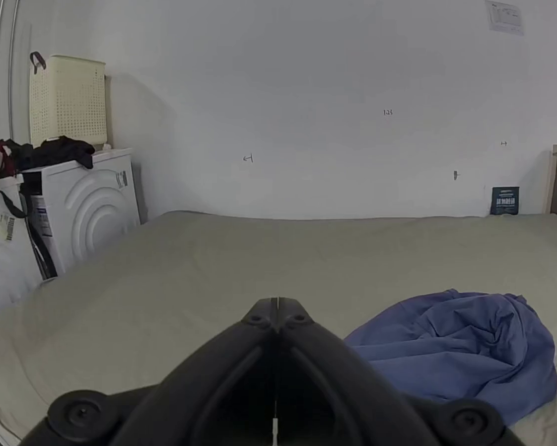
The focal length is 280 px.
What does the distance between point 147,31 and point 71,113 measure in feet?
1.92

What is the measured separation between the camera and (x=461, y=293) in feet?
1.90

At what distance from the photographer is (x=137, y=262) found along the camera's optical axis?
2.772ft

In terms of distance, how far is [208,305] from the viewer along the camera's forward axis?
64.6 cm

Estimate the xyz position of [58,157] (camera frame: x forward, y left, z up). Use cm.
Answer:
(85.2, 85.2, 22.3)

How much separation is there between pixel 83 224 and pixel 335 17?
54.38 inches

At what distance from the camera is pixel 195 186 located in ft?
4.50

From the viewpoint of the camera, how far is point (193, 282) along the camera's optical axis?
74.3 centimetres

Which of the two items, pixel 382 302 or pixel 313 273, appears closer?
pixel 382 302

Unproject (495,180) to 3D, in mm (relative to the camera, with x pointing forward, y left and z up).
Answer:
(1085, -1048, 171)

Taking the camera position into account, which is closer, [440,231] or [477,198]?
[440,231]

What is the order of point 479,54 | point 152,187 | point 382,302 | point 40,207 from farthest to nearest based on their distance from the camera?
point 152,187 → point 479,54 → point 40,207 → point 382,302

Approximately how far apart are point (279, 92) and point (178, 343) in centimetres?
105.1

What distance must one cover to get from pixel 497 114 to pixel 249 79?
118.1 centimetres

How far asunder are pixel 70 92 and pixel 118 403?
145.6 cm

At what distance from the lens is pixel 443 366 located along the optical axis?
40.9 centimetres

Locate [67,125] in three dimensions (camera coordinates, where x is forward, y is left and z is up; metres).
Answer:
(1.007, 0.983, 0.414)

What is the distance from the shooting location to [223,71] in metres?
1.15

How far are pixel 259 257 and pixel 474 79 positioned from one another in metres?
1.20

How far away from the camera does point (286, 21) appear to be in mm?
1024

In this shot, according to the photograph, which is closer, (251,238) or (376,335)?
(376,335)

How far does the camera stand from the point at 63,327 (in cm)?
51.9

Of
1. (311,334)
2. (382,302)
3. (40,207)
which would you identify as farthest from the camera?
(40,207)
